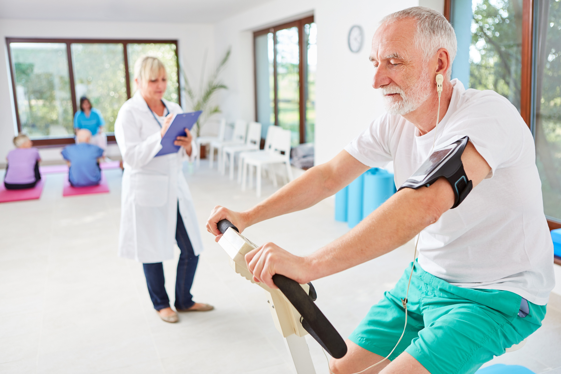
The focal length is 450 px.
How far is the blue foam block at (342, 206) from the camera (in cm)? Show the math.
Endpoints: (342, 188), (342, 221)
Real size ≈ 32.5 cm
Apparent size = 221 − 188 = 33 px
Depth = focal length × real size ÷ apparent size = 450 × 32.5 ÷ 33 = 443.2 cm
